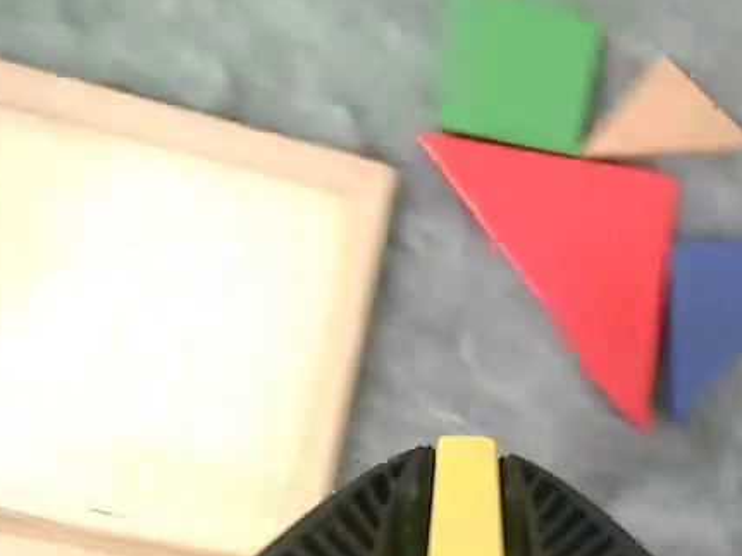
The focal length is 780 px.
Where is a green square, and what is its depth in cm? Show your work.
Position in the image: (520, 67)
Edge pixels: (443, 51), (595, 80)
Span in pixels = sqrt((595 - 443)^2 + (80 - 51)^2) = 155 px
Physical span ≈ 4.0 cm
Distance = focal length * physical span / span in pixels = 780 * 4.0 / 155 = 20.1 cm
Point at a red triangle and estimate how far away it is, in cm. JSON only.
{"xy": [586, 250], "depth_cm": 20.6}
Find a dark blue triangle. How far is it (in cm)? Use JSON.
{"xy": [732, 293], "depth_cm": 21.1}
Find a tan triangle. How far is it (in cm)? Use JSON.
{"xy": [663, 114], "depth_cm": 20.7}
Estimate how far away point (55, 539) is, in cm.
20.6
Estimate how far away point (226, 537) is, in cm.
20.9
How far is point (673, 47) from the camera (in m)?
0.211
